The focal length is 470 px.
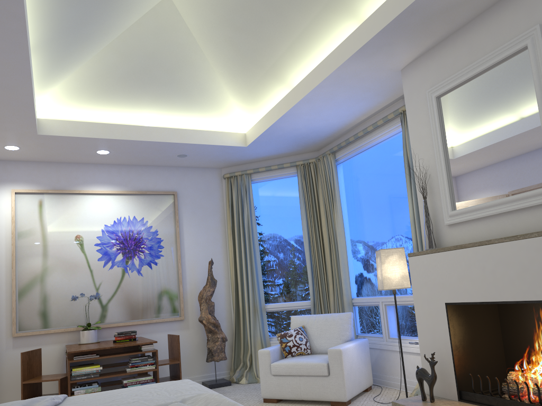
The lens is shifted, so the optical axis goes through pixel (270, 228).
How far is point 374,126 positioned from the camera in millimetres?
4286

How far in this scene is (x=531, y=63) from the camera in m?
2.50

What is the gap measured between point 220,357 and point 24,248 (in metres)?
2.29

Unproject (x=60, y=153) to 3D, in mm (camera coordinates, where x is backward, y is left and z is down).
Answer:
(-4694, 2107, -748)

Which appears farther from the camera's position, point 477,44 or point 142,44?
point 142,44

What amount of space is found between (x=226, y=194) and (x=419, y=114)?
281 centimetres

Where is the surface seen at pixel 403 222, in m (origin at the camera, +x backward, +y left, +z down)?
(-4.19, -1.18, -0.05)

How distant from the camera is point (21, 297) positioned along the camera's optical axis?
15.1ft

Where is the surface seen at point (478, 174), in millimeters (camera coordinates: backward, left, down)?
(-2867, -1268, -327)

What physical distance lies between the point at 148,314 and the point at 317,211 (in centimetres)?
217

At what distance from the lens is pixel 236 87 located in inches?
179

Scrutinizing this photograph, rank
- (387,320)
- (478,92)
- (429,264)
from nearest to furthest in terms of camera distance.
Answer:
(478,92) < (429,264) < (387,320)

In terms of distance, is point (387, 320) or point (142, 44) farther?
point (387, 320)

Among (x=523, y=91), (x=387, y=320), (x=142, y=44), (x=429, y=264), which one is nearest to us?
(x=523, y=91)

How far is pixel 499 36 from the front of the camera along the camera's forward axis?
107 inches

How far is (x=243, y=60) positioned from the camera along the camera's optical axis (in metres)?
4.14

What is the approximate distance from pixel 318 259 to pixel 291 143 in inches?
51.3

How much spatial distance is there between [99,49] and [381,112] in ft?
8.32

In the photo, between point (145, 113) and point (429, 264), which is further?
point (145, 113)

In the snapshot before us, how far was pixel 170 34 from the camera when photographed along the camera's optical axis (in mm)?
4054

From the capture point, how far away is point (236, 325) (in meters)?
5.44

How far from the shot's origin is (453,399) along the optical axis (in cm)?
296

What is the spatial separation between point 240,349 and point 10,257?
2586 millimetres
